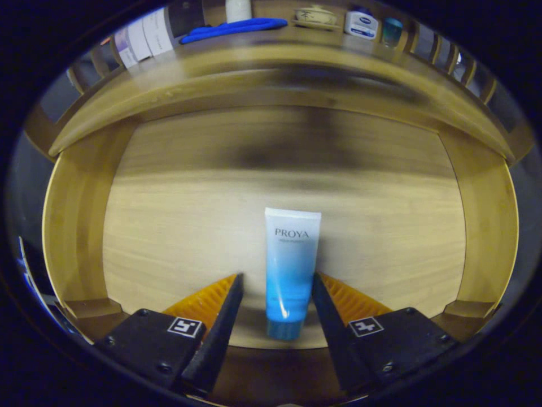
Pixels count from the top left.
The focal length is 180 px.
[request] Along the viewing direction, how far away is the spot at [162, 201]? (Unit: mm) Number only.
[reply] 186
[request] The spot at [173, 262] and the spot at [187, 268]: distance? (Unit: mm) Number only.
[reply] 19
[request] How far away from the viewer does the spot at [420, 238] sit? (Unit: mm) Number only.
[reply] 162
